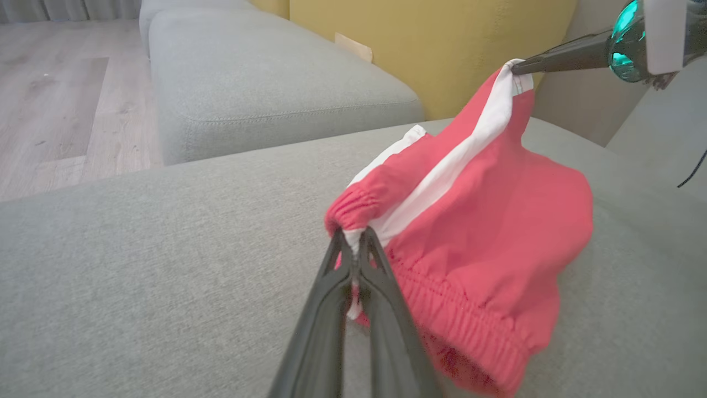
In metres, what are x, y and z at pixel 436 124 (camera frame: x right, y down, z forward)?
(0.138, -0.144, 0.445)

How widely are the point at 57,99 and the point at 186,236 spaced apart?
5.134ft

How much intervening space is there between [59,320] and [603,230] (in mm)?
429

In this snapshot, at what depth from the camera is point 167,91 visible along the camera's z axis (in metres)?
0.491

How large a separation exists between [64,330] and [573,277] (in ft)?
1.095

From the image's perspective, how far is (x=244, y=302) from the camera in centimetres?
15.8

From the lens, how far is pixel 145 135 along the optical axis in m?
0.961

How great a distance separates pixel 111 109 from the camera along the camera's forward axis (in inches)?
42.50

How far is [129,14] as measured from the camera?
244.4cm

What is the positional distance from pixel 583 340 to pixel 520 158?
0.147 m

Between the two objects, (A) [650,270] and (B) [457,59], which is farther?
(B) [457,59]

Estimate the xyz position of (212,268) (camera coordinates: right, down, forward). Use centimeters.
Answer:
(-9.1, 3.7, 17.3)

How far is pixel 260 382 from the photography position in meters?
0.129

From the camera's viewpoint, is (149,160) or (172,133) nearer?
(172,133)

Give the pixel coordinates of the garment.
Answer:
[486,232]

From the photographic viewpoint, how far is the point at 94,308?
144 mm

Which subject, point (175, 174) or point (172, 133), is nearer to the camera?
point (175, 174)

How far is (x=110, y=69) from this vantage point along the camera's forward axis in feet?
4.619

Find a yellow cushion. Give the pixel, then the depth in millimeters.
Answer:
(431, 50), 647 millimeters
